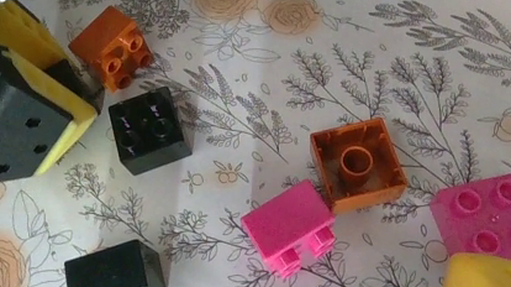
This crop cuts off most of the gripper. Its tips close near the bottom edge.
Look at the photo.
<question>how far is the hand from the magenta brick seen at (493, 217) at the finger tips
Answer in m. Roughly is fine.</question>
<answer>0.14</answer>
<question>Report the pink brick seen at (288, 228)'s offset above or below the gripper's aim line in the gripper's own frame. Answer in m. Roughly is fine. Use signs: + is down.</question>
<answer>0.05</answer>
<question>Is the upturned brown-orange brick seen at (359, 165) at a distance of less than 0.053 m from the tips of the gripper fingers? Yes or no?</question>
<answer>no</answer>
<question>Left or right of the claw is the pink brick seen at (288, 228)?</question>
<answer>right</answer>
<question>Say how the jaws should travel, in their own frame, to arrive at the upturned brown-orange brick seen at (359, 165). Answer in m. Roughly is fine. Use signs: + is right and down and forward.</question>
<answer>(0.06, 0.04, 0.10)</answer>
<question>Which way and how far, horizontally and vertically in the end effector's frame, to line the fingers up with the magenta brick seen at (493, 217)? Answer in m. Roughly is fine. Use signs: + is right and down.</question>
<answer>(0.11, 0.05)</answer>
